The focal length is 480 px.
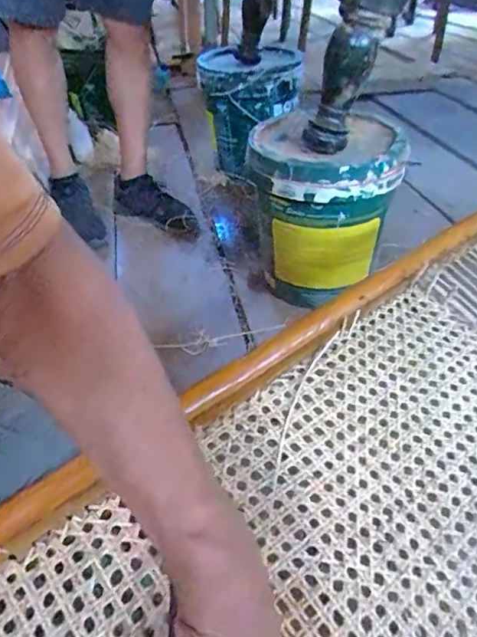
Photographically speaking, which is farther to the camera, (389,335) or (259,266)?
(259,266)

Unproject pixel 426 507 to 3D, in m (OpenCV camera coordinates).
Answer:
(0.143, 0.143, 0.360)

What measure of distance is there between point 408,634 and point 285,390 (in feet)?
0.615

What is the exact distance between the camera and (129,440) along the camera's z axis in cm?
25.1

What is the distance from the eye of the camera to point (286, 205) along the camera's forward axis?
2.919 feet

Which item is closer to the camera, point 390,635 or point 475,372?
point 390,635

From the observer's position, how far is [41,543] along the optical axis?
314 mm

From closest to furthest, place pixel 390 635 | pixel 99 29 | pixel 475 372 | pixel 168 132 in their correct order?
1. pixel 390 635
2. pixel 475 372
3. pixel 99 29
4. pixel 168 132

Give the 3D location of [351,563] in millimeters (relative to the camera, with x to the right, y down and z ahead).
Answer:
(78, 169, 329)

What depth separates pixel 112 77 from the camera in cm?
134.6

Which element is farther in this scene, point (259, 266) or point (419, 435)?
point (259, 266)

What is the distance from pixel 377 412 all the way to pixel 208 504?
0.711 feet

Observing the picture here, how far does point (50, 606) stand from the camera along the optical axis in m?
0.292

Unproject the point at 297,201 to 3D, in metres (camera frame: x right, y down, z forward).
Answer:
(0.107, -0.212, 0.861)

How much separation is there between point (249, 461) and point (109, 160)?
145.4 cm

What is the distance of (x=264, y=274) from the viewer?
3.611 feet

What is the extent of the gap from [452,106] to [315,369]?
2.555 m

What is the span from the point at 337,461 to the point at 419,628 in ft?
0.388

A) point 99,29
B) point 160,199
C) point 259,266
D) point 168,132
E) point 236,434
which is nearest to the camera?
point 236,434

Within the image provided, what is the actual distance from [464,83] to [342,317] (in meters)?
2.442

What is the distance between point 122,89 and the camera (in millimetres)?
1317

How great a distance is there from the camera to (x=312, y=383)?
1.355 ft

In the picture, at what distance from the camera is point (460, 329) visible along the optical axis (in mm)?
465
